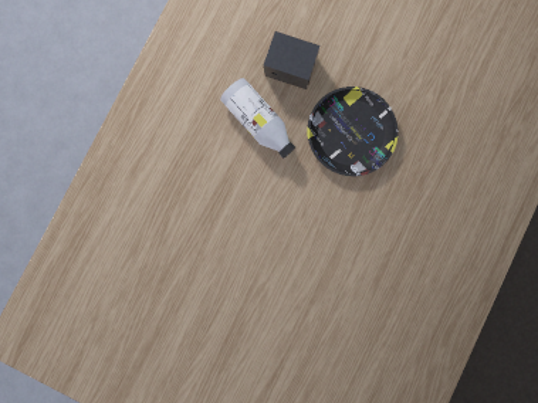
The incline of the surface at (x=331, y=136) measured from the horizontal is 0 deg.
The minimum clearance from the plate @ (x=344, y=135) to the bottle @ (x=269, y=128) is 26 mm.
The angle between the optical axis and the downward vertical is 2 deg.
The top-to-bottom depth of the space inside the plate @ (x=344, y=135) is 15 mm.
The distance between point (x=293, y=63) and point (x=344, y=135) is 161 mm.
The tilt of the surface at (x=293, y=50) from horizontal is 0 deg.
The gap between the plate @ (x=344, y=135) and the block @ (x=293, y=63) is 33 mm.
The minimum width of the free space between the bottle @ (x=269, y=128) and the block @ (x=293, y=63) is 35 mm.
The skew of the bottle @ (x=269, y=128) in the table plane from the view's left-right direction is 48 deg.
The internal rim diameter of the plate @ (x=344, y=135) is 154 mm.
